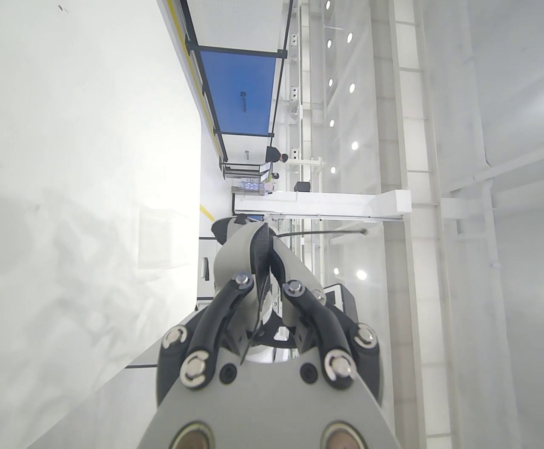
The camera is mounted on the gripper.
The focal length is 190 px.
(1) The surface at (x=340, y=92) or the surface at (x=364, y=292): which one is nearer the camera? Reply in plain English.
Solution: The surface at (x=364, y=292) is closer to the camera.
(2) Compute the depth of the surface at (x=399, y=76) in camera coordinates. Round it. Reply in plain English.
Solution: Around 343 cm.
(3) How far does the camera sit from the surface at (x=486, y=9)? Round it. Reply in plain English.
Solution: It's about 271 cm away.
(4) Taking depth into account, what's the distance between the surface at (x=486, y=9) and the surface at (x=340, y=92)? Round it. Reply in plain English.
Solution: The distance is about 219 cm.
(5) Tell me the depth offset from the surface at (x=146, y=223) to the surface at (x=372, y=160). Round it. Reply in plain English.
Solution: Estimated 346 cm.
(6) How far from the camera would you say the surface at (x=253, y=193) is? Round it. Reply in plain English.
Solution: About 344 cm from the camera.
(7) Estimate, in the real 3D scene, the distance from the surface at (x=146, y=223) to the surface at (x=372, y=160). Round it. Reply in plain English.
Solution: It comes to 436 cm.
